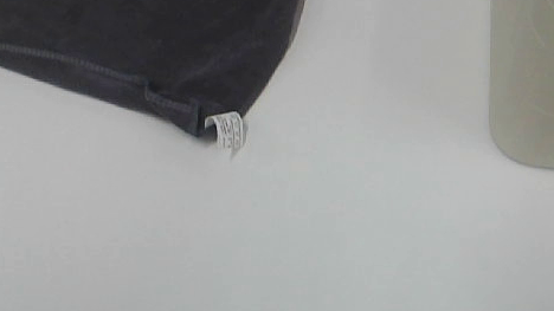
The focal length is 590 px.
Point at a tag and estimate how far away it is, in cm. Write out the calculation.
Position in the image: (230, 124)
Opposite edges: (218, 114), (240, 148)
Apparent size = sqrt((240 - 218)**2 + (148 - 114)**2) = 40 px
Actual size ~ 2.6 cm
Depth = focal length * actual size / apparent size = 590 * 2.6 / 40 = 38.4 cm
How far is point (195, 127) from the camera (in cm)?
39.2
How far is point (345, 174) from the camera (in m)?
0.394
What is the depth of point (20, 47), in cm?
42.2
